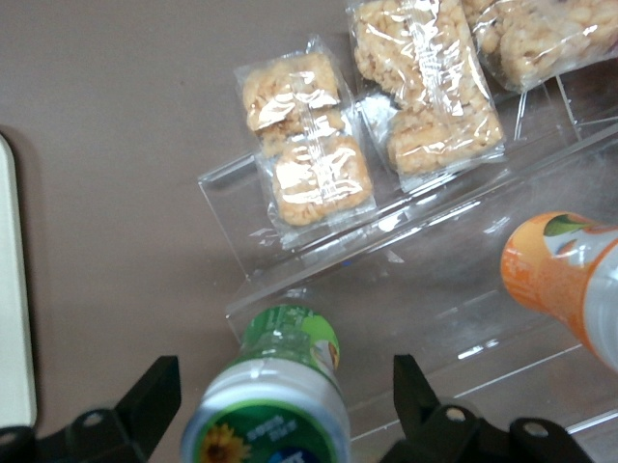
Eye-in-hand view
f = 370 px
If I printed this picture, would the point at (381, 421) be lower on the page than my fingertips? Yes.
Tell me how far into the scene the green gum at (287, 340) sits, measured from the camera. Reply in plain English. It's 15cm away.
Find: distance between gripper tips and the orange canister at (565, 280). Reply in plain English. roughly 11cm
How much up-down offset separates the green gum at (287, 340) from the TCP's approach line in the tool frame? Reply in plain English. 1cm up in the tool frame.
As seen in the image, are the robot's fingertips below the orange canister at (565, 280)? Yes.
